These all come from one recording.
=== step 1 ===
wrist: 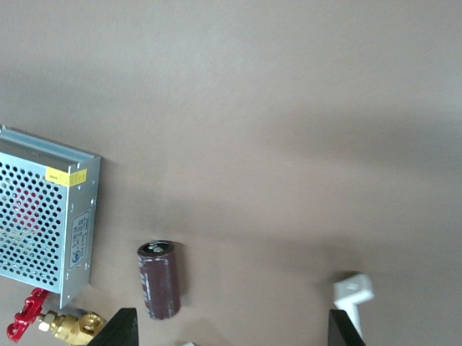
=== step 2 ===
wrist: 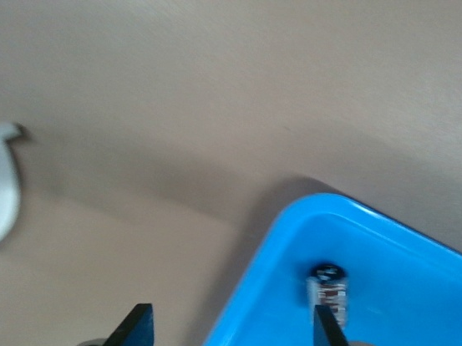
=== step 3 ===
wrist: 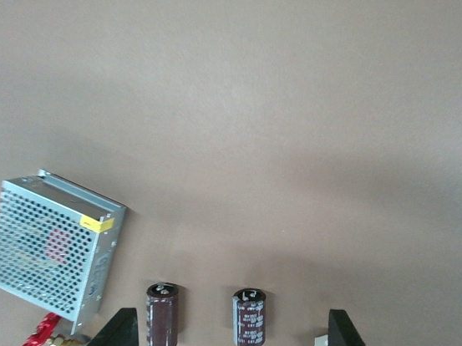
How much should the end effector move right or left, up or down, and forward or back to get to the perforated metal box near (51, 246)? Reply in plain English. 17 cm left, 1 cm up and 13 cm forward to reach the perforated metal box near (51, 246).
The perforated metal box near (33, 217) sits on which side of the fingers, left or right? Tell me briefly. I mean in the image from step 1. Confirmed: left.
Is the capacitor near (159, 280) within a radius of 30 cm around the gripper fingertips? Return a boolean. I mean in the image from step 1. true
